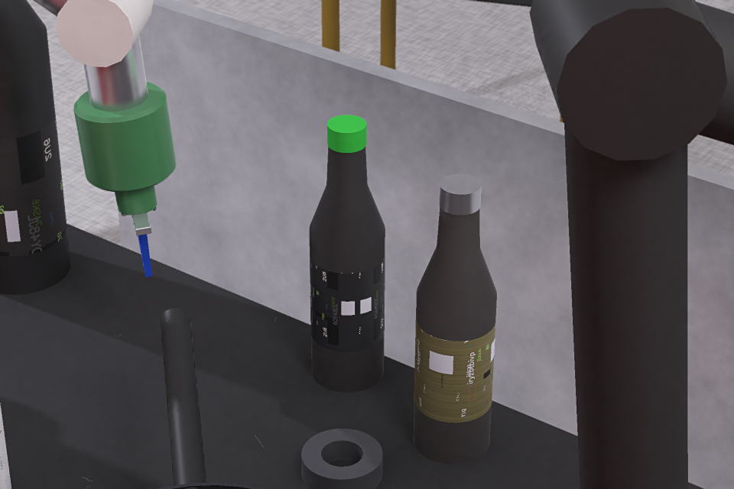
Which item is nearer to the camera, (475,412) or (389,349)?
(475,412)

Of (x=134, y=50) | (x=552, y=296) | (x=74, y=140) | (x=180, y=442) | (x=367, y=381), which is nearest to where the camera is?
(x=180, y=442)

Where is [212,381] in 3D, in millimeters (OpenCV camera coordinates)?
(-127, 113, 1439)

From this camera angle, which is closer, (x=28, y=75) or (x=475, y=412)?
(x=475, y=412)

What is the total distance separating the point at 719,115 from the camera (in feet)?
2.301

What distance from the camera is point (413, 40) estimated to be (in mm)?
3514

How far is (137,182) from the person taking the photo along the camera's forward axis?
52.77 inches

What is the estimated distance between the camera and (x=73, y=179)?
302.6 centimetres

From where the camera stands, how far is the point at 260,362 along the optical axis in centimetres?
146.2

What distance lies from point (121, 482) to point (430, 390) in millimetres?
245

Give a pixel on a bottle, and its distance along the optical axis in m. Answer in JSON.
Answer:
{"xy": [455, 333], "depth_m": 1.284}

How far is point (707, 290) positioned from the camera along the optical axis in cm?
148.9

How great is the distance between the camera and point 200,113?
1771mm

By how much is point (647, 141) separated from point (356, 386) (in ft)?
2.487

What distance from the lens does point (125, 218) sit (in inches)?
75.46

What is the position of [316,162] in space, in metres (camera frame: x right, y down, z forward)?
(-0.049, -0.080, 1.702)

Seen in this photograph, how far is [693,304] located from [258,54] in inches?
19.14

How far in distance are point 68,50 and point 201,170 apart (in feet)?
1.716
